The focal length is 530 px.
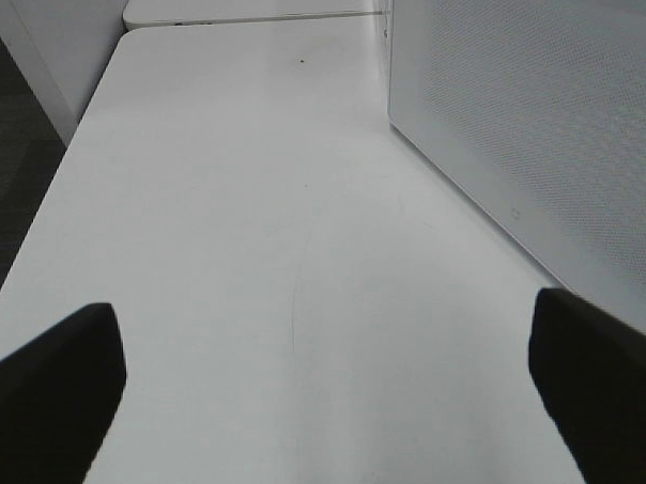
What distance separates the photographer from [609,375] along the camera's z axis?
94mm

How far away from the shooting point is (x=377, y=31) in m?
0.669

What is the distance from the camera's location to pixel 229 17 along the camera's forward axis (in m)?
0.717

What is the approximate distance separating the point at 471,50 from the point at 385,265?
0.180 m

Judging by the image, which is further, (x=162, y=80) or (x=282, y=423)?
(x=162, y=80)

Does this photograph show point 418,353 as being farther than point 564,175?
Yes

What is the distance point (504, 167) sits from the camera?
1.348 feet

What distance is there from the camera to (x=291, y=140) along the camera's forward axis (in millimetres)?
551

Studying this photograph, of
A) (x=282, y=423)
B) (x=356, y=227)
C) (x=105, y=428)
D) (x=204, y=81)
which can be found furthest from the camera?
(x=204, y=81)

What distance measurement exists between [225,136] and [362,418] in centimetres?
33.2

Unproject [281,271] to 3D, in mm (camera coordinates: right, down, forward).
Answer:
(-35, 25, 446)

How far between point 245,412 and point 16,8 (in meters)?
0.429

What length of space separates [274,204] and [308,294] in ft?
0.350

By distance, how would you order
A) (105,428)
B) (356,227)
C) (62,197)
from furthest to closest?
(62,197) → (356,227) → (105,428)

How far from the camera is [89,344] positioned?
0.351 feet

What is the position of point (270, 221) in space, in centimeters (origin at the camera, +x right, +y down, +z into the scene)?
(-4.8, -1.9, 48.2)

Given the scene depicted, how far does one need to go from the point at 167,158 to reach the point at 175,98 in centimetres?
10.3

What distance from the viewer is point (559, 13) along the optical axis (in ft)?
0.990

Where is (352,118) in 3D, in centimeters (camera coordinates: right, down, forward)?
(3.2, -13.4, 56.5)

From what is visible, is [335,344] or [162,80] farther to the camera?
[162,80]

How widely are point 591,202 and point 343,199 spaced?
21.5 centimetres

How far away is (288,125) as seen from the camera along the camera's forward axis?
0.566m

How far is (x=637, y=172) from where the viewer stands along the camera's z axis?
0.997 ft
